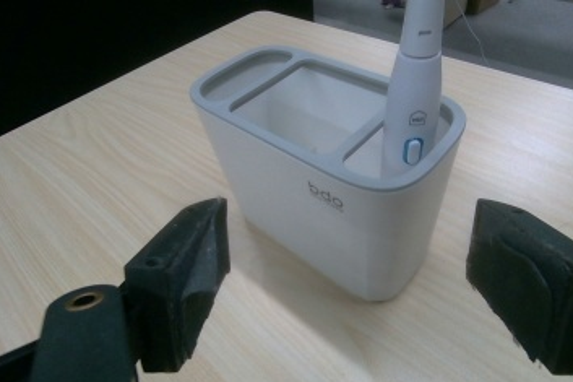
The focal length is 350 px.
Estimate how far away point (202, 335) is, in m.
0.224
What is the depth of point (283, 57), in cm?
23.2
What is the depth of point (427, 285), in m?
0.235
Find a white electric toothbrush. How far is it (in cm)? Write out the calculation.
Pixel: (413, 101)
Edge pixels: (390, 86), (440, 91)
Size in pixels = √((440 - 390)² + (91 - 86)²) = 50 px
Actual size ≈ 2.0 cm
Depth = focal length × actual size / size in pixels = 350 × 2.0 / 50 = 14.0 cm
